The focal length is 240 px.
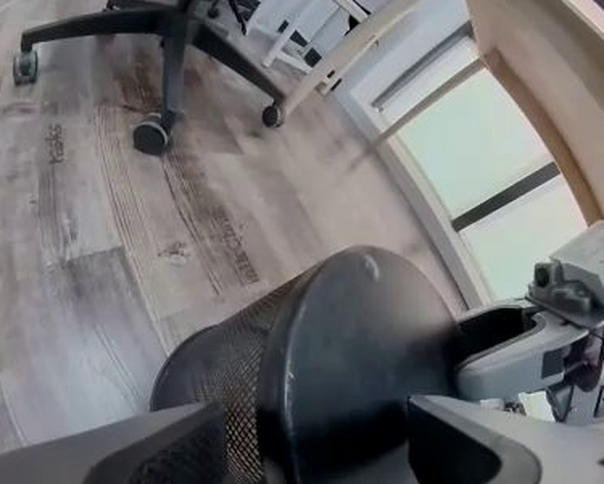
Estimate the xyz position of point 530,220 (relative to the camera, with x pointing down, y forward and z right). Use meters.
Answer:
(-0.170, 1.028, 1.247)

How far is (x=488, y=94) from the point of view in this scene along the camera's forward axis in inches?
42.12

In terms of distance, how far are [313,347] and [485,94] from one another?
1.679m

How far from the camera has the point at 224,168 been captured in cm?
50.5

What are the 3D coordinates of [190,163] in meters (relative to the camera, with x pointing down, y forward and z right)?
(-0.157, 0.457, -0.217)

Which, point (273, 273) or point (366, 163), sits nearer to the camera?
point (273, 273)

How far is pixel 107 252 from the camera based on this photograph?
28.6 centimetres

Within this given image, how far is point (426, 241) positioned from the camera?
1.068 metres

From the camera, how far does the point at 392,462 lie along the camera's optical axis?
0.083m

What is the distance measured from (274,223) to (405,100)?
1.477m

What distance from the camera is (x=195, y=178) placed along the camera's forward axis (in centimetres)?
44.6

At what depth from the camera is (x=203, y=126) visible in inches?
21.22

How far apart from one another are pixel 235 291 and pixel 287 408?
12.31 inches

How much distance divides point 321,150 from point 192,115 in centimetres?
44.1

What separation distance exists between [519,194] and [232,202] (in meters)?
1.424

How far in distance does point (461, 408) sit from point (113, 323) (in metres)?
0.349

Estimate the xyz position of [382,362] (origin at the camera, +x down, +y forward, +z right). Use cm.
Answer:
(5.3, 9.6, 3.6)

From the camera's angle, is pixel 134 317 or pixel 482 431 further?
pixel 134 317

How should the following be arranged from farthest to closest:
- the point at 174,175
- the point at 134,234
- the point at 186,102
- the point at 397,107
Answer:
the point at 397,107
the point at 186,102
the point at 174,175
the point at 134,234

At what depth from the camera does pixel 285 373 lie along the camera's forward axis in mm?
86

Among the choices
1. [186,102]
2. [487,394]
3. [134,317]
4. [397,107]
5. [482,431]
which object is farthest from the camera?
[397,107]

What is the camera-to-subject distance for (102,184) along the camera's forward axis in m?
0.326

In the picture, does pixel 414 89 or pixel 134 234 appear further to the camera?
pixel 414 89
